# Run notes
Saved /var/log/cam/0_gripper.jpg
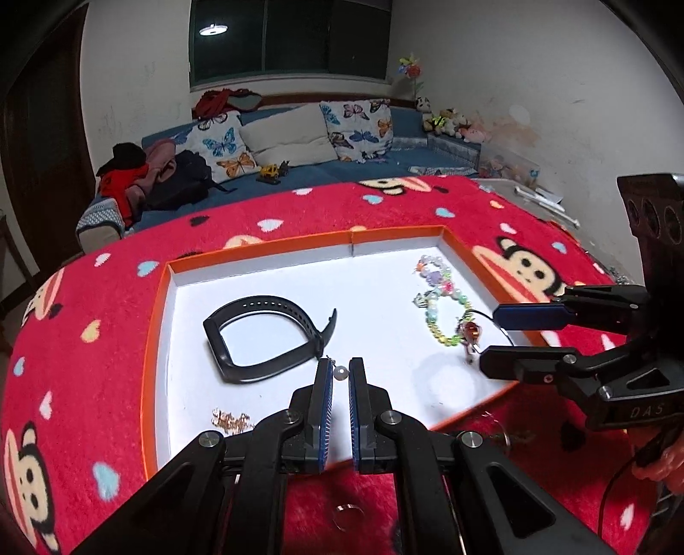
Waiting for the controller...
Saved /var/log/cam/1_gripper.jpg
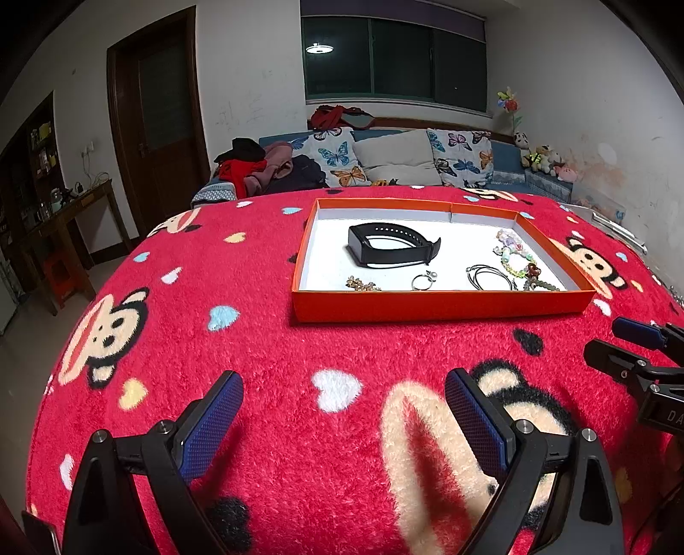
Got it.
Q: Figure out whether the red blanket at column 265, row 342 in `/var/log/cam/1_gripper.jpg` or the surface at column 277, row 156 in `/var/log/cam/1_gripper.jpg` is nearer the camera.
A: red blanket at column 265, row 342 in `/var/log/cam/1_gripper.jpg`
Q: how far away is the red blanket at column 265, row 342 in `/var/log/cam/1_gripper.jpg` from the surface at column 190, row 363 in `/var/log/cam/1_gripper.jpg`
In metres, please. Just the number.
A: 0.06
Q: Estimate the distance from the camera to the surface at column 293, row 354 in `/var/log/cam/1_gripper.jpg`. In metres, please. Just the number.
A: 0.18
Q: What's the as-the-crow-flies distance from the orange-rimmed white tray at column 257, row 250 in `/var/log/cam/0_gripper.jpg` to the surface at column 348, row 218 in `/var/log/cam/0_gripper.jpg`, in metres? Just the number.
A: 0.15
